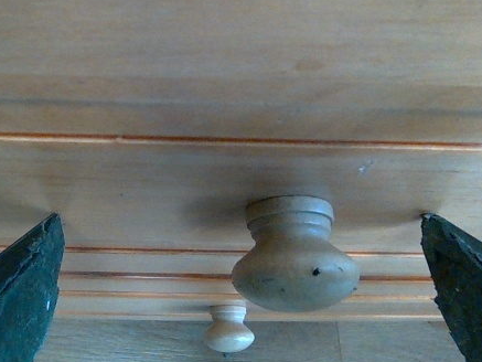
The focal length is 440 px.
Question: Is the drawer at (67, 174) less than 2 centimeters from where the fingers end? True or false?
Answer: false

